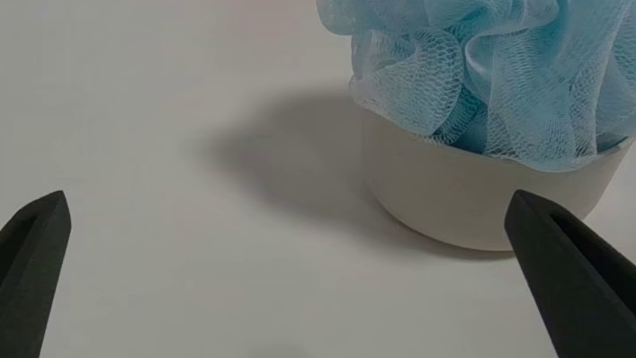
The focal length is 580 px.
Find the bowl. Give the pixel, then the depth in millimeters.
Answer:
[469, 192], 233 millimeters

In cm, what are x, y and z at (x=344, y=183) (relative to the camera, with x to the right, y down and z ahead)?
(1.2, 0.3, 29.9)

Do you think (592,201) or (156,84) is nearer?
(592,201)

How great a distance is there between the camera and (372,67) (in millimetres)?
222

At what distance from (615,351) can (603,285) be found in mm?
10

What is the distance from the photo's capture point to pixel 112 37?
1.438ft

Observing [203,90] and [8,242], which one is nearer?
[8,242]

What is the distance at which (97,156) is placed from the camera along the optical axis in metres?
0.31

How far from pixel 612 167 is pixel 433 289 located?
80 mm

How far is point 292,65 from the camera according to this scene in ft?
1.33

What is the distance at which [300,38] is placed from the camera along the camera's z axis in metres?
0.44

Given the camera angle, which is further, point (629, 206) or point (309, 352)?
point (629, 206)

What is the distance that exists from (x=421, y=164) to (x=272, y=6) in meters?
0.29

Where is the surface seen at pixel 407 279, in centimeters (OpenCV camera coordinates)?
(3.7, 4.3, 24.9)

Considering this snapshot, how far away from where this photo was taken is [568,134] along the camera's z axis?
0.672ft

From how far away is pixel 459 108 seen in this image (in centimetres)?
21.8

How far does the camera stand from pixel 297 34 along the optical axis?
44.4cm

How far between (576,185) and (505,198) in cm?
2.4

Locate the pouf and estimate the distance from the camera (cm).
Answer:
(523, 30), 19.9 cm
